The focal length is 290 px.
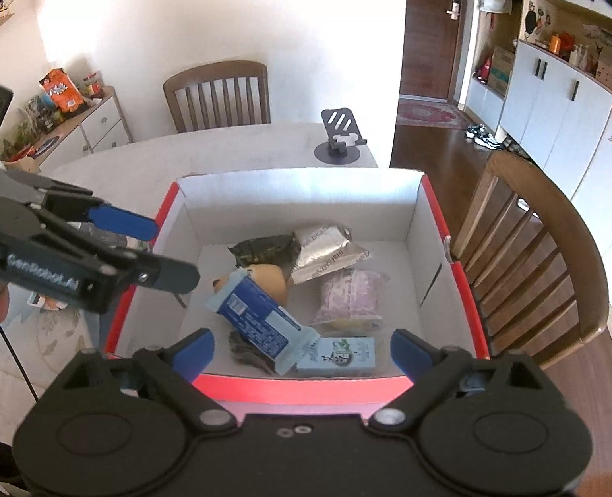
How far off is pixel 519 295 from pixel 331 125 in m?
0.521

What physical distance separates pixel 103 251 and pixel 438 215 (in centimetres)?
25.1

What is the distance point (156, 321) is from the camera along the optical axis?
0.811 feet

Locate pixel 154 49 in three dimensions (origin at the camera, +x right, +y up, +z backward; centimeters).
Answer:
(-63.4, 85.4, -92.5)

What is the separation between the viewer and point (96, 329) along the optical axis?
29.6cm

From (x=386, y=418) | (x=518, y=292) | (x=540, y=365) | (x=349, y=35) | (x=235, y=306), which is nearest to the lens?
(x=386, y=418)

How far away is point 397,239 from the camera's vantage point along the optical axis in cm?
35.9

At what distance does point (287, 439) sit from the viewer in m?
0.048

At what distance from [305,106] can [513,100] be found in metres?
1.681

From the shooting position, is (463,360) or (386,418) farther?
(463,360)

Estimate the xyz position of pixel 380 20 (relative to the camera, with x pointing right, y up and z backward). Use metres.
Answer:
(0.294, 0.905, -0.886)

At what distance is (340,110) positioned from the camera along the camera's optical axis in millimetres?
463

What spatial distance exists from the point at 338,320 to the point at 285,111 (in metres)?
1.173

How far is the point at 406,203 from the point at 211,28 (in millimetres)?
1130

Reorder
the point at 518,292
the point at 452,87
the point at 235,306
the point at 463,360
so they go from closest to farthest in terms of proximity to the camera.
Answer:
1. the point at 463,360
2. the point at 235,306
3. the point at 518,292
4. the point at 452,87

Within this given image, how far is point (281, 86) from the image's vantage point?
3.688ft

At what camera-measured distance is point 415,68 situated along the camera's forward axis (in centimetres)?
235.1

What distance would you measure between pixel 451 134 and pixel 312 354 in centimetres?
239.2

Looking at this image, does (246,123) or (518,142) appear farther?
(518,142)

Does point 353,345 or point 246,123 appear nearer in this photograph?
point 353,345

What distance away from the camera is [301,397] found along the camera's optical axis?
20.1 cm

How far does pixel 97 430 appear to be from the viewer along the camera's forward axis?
0.039m

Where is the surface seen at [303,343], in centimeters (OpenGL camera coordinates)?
(-0.2, -8.0, -24.0)
